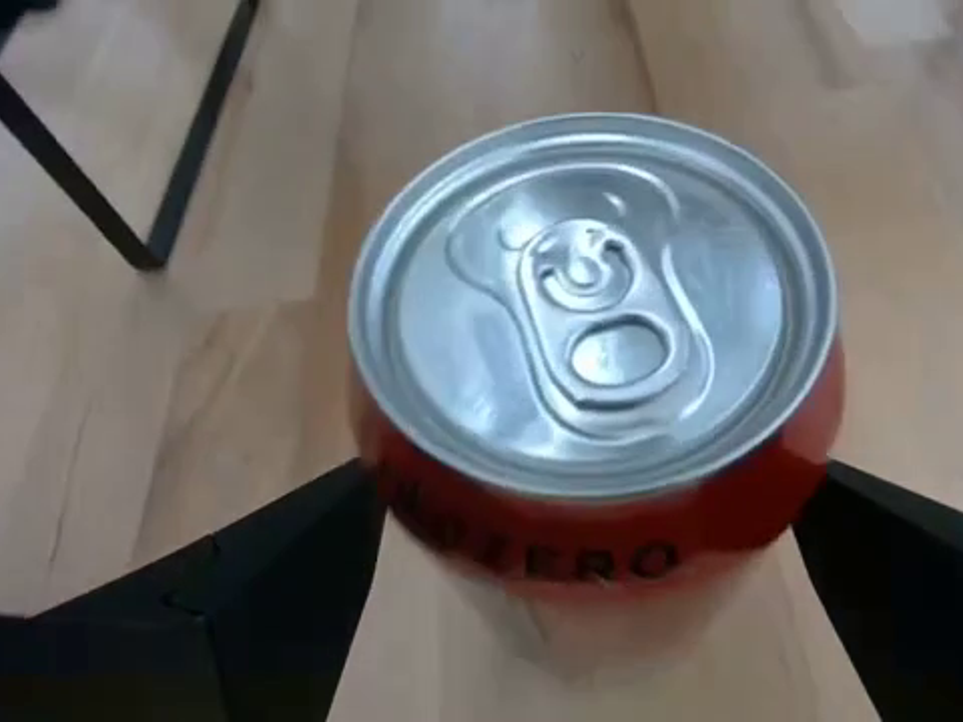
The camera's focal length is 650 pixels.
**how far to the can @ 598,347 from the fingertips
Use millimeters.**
about 38 millimeters

